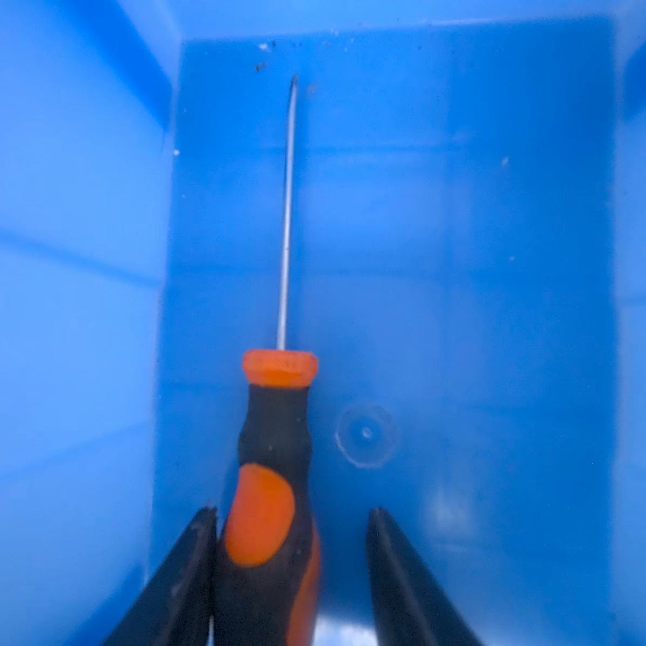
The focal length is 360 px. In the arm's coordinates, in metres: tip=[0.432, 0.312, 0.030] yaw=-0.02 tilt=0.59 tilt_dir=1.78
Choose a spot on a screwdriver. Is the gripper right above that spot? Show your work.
Screwdriver: pixel (275, 447)
Going straight down, the gripper lands at: (293, 527)
Offset right in the image ≈ -0.002 m
Offset up in the image ≈ 0.022 m
Image right, in the arm's axes = (cos(yaw), sin(yaw)) = (cos(-0.02), sin(-0.02)) = (1.000, -0.020)
Image up, in the arm's axes = (-sin(yaw), cos(yaw)) = (0.020, 1.000)
Move = offset right · image right + offset up · image up = -0.002 · (1.000, -0.020) + 0.022 · (0.020, 1.000) = (-0.002, 0.022) m
Target = tip + move = (0.432, 0.312) + (-0.002, 0.022) = (0.430, 0.334) m
Distance to move = √((-0.002)² + 0.022²) = 0.022 m
Lined up (within 0.02 m)? 0.022 ≥ 0.02, so no
